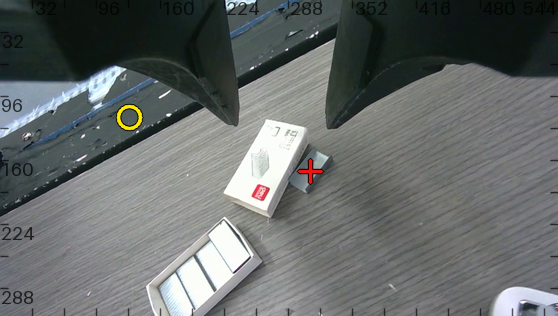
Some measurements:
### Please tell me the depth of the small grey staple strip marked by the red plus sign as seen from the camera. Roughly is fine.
17cm

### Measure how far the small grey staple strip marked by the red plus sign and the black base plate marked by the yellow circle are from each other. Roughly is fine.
19cm

